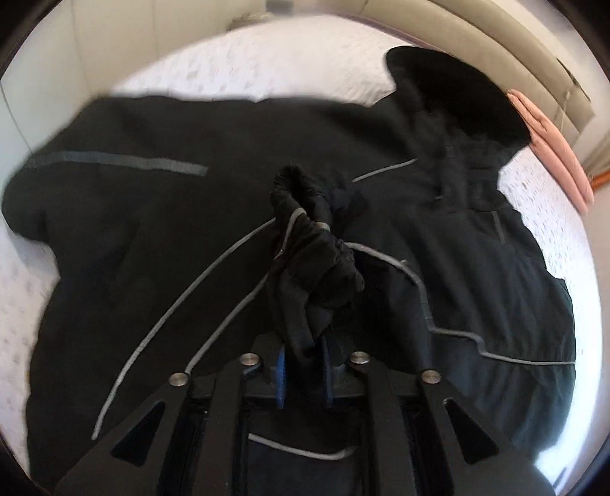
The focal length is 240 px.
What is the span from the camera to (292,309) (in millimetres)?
94

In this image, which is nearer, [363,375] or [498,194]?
[363,375]

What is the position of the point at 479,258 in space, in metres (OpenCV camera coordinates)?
(0.156, 0.004, 0.166)

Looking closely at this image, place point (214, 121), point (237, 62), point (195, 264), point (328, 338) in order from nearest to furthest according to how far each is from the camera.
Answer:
1. point (328, 338)
2. point (195, 264)
3. point (214, 121)
4. point (237, 62)

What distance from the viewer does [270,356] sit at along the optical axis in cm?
8.0

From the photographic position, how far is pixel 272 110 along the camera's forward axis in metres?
0.201

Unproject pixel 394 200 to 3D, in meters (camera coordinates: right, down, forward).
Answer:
(0.073, -0.043, 0.178)

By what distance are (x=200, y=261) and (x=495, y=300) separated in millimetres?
235

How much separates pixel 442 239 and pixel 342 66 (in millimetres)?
403

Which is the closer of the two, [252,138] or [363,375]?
[363,375]

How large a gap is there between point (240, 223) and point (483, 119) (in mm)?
394

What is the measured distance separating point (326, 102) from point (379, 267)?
0.196m

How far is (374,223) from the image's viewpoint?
0.144 m

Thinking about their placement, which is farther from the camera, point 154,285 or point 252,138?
point 252,138

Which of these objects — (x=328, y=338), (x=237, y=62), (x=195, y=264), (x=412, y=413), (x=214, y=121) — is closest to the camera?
(x=412, y=413)

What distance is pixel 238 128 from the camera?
18.2 cm

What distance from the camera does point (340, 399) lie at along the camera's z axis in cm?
6.3

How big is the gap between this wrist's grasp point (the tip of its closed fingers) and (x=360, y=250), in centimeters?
5.0

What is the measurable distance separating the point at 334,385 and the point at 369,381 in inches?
0.46

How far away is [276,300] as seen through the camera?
9.7 centimetres

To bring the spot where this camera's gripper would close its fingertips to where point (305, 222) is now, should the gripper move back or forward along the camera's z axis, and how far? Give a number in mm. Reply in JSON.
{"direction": "back", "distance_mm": 32}

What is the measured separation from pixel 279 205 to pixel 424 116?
0.249 m

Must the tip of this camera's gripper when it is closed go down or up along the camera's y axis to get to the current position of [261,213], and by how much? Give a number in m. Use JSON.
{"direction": "up", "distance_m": 0.063}

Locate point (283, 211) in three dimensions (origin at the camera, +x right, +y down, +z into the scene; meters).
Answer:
(-0.009, -0.019, 0.105)

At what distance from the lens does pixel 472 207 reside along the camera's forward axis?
7.77 inches

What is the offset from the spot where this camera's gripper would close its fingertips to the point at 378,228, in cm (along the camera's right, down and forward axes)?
(4.6, -5.3, 1.4)

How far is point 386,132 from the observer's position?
207mm
